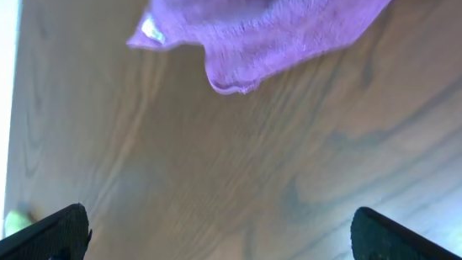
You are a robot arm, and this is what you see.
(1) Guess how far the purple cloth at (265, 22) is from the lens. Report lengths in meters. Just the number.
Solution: 0.175
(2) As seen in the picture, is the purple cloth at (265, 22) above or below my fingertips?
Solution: above
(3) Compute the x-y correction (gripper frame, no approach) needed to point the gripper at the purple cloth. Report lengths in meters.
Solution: 0.030 to the right, then 0.060 up
